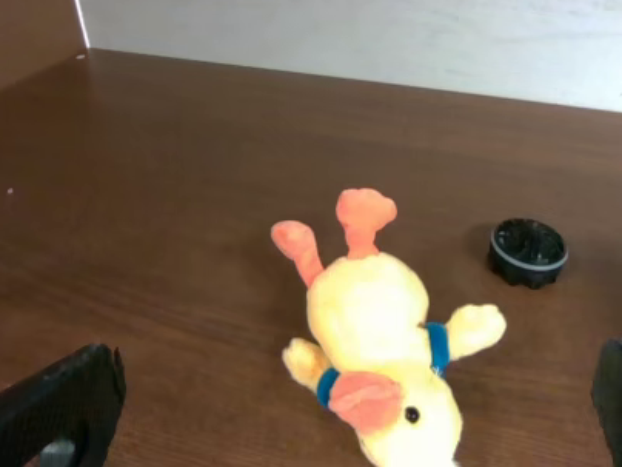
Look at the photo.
If someone dragged the yellow plush duck to the small black round cap located at (530, 253), would that drag bring the object closer to the camera or farther from it? farther
Moving the small black round cap located at (530, 253) horizontally to reach the yellow plush duck: right or left? left
Up or down: where is the small black round cap located at (530, 253) in the image relative to the yellow plush duck? up
